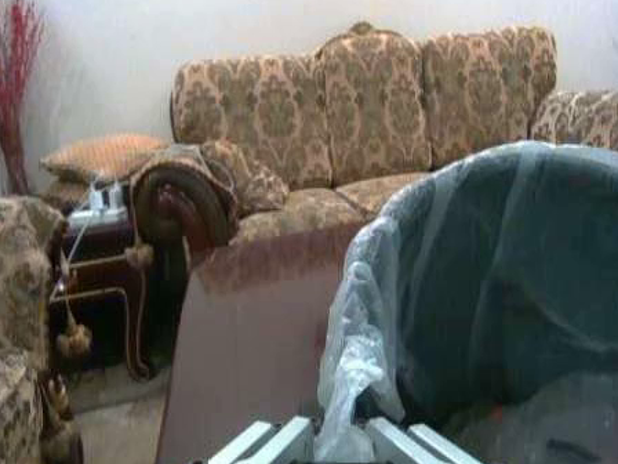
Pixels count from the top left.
I need the actual distance from the trash bin at [551, 286] to the surface at [352, 66], not the on-screen one. Give it in cm.
around 220 cm
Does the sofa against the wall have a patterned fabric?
Yes, it does.
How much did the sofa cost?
The photo can't tell us that.
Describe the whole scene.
A living room has an ornate patterned sofa against a pale wall, with a dark reddish-brown tabletop in front of it. A large dark container lined with clear plastic fills the right side, and pale gripper fingers show at the bottom edge. On the left are a side table, a cushion, part of another patterned seat and some tall red decorative stems.
Given the trash bin at [551, 286] and the surface at [308, 107], return the one closer to the camera.
the trash bin at [551, 286]
